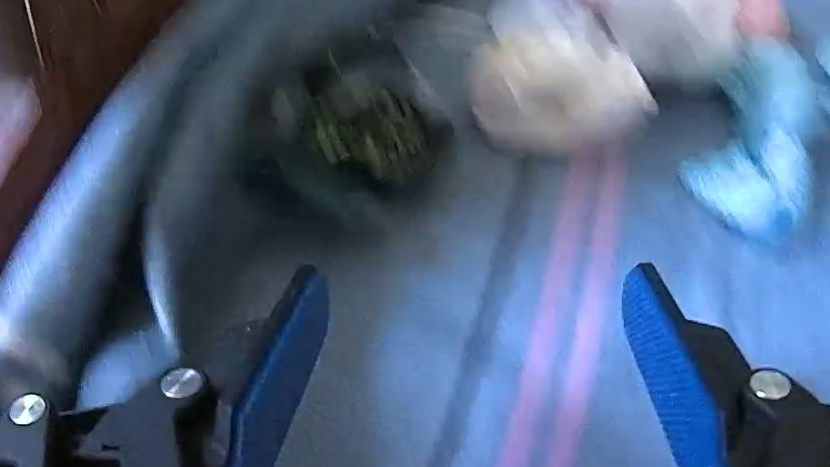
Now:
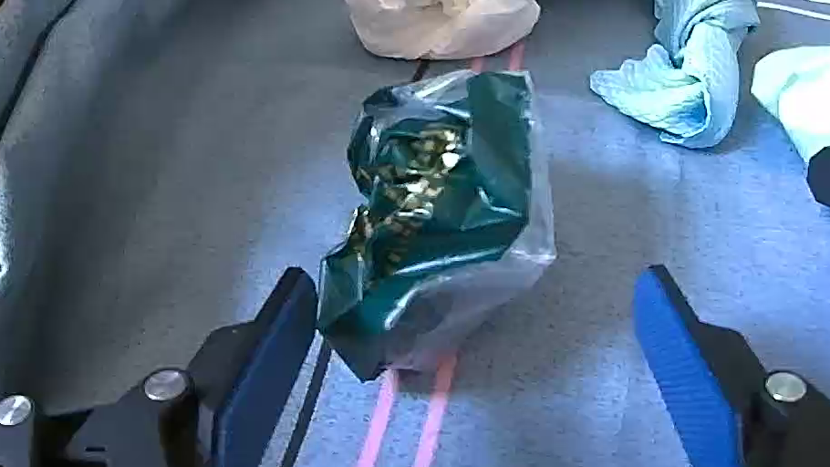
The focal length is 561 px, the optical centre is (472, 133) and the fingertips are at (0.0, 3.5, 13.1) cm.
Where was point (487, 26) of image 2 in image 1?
[600, 122]
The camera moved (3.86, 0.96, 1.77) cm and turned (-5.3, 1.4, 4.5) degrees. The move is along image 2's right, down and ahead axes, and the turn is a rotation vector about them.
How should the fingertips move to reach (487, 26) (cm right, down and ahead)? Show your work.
In image 1: (600, 122)
Lens distortion: small
Without the rotation = (600, 122) rotated by (5.3, -1.4, -4.5) degrees = (583, 61)
Disparity in x = 583 - 487 = 96 px
Pixels from centre = 583 - 472 = 111 px
Depth = (focal length · move right - pixels from centre · move ahead) / disparity = (561 · 3.86 - 111 · 1.77) / 96 = (2165.46 - 196.47) / 96 = 1968.99 / 96 = 20.5 cm
Right of the camera = (x - centre x) · depth / focal length = (487 - 472) · 20.5 / 561 = 0.5 cm
Down from the camera = (y - centre y) · depth / focal length = (26 - 133) · 20.5 / 561 = -3.9 cm
Offset = (right, down, depth) - fingertips = (0.5, -3.9, 20.5) - (0.0, 3.5, 13.1) = (0.5, -7.4, 7.4) cm
Between the fingers? no
